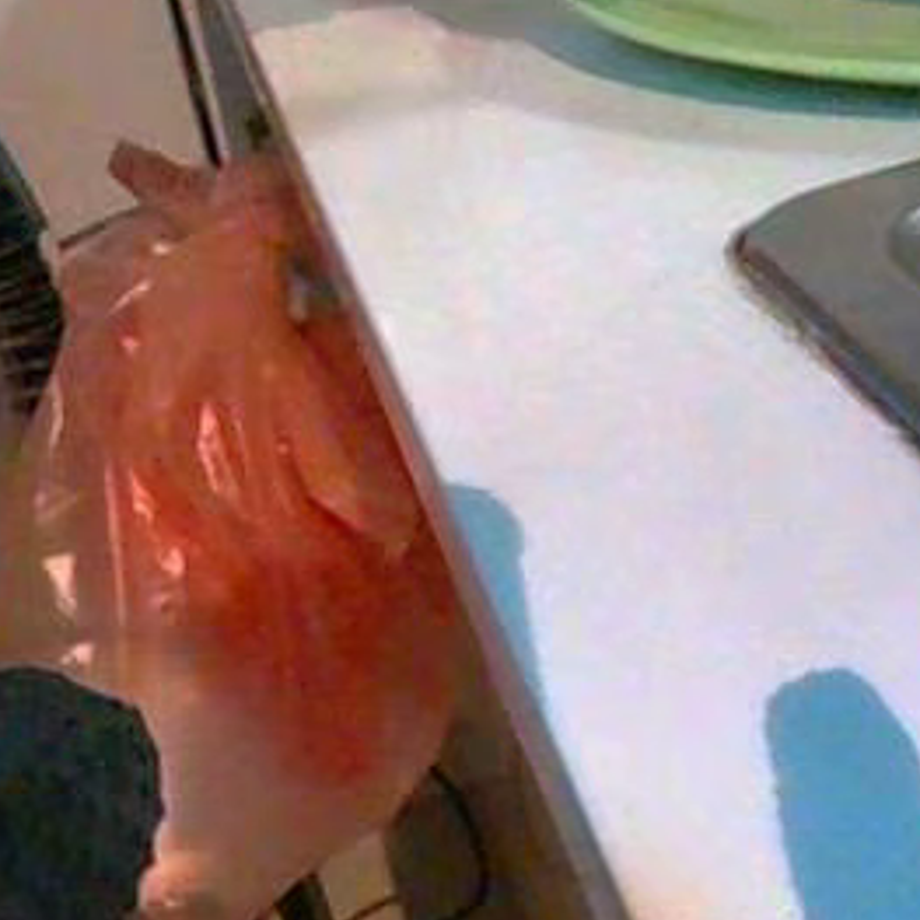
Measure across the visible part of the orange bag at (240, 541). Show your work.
Real span ≈ 29.0 cm
Endpoints: (164, 158), (308, 875)
Apparent span = √((308 − 164)² + (875 − 158)²) = 731 px
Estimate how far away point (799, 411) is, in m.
0.220
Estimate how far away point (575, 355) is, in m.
0.247
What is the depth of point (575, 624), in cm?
19.6
